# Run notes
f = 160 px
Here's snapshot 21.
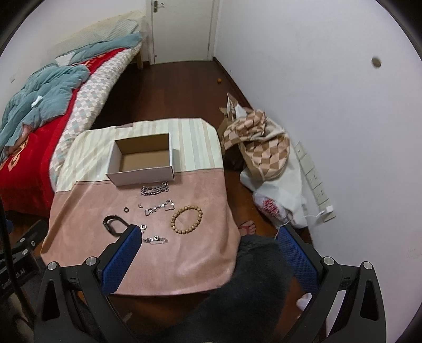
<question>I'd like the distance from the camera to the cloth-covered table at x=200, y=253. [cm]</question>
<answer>35.4 cm</answer>
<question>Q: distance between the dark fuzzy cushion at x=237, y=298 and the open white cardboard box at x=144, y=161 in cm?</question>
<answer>43.8 cm</answer>
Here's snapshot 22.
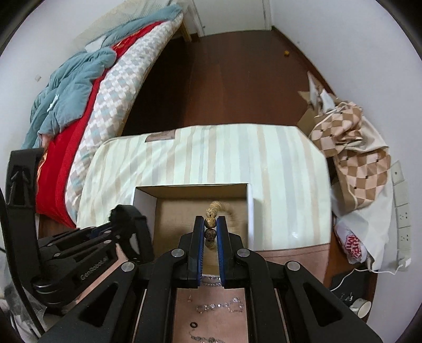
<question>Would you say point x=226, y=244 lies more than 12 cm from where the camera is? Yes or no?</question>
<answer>no</answer>
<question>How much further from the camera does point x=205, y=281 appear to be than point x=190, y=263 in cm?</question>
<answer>15.7 cm</answer>
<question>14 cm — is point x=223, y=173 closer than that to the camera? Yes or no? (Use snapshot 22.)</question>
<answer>no</answer>
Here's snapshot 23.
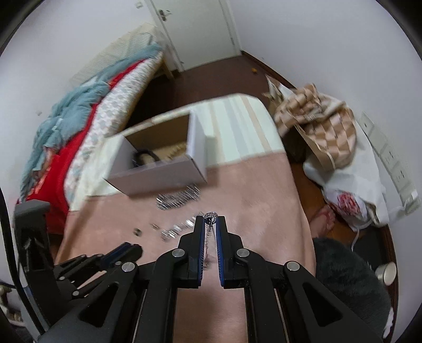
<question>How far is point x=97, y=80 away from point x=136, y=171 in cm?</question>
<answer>226.6 cm</answer>
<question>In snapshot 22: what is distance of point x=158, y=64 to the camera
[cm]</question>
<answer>133.7 cm</answer>
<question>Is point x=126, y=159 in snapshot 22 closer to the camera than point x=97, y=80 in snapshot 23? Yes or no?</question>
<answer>yes</answer>
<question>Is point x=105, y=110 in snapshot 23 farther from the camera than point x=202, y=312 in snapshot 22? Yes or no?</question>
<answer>yes</answer>
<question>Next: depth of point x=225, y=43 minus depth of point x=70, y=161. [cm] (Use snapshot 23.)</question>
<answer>120.0 cm</answer>
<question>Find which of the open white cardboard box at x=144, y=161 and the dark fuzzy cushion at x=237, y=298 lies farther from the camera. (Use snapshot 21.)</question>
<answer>the open white cardboard box</answer>
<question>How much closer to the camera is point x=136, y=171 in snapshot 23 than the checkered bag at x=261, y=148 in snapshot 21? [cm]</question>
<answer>61.4 cm</answer>
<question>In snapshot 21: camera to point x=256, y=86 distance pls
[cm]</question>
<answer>112.1 cm</answer>
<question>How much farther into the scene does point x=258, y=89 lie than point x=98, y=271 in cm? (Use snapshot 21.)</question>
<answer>103.0 cm</answer>
